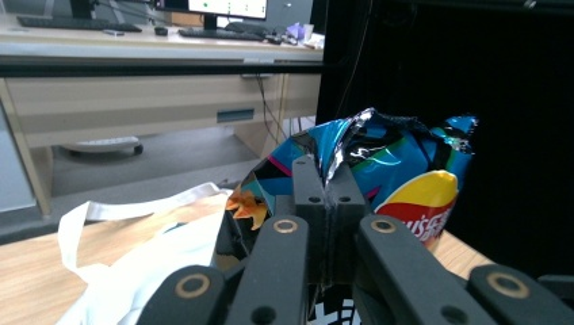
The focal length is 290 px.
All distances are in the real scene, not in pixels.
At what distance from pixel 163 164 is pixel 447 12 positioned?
164.0 cm

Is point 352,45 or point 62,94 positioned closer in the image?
point 62,94

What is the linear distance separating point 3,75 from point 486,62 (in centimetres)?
157.4

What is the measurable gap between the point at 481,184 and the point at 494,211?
0.12 meters

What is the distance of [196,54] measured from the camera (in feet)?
4.32

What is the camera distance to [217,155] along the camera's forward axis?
1941 millimetres

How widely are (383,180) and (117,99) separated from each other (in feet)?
4.60

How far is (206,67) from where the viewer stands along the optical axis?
1.07 m

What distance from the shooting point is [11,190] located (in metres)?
1.16

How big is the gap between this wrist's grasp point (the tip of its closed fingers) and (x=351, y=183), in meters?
0.02

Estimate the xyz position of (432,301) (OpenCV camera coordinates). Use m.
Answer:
(0.025, 0.024, 0.050)

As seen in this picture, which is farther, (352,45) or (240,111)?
(240,111)

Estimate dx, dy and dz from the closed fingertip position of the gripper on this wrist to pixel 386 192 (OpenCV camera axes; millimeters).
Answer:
(33, 5, 12)

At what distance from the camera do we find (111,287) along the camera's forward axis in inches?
11.38

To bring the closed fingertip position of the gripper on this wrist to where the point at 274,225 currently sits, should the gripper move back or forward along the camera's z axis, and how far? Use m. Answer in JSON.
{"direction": "back", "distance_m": 0.042}

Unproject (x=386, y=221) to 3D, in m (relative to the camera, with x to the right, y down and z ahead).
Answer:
(0.025, 0.015, 0.073)

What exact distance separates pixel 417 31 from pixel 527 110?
56.9 centimetres

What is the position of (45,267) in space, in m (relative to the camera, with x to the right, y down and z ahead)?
(-0.311, 0.134, 0.374)

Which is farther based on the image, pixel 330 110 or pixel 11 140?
pixel 330 110

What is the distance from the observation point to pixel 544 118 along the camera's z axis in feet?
3.27

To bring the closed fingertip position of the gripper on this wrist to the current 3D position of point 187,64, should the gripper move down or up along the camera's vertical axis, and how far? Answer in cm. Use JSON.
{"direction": "up", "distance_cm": 35.4}

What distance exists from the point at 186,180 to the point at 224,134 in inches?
26.89

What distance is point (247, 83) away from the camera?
1534mm

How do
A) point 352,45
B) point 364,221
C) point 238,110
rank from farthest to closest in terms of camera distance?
point 238,110
point 352,45
point 364,221

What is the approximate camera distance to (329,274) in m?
0.09

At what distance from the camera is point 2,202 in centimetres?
116.3

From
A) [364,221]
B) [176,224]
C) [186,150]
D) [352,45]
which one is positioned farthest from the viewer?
[186,150]
